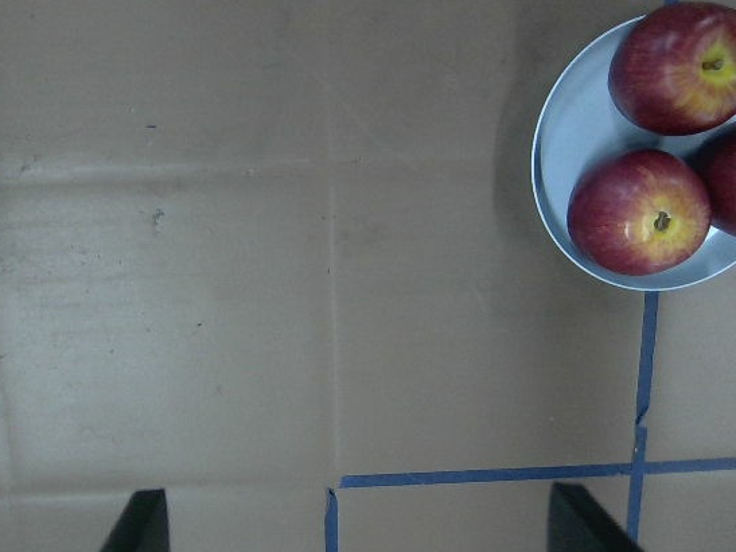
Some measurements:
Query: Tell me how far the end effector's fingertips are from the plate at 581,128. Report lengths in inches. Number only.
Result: 13.9
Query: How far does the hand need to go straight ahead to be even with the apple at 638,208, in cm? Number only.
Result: 22.1
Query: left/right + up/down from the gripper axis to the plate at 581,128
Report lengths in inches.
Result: right: 6.7, up: 5.2
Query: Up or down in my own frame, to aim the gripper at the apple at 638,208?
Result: up
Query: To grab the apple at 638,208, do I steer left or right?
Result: right
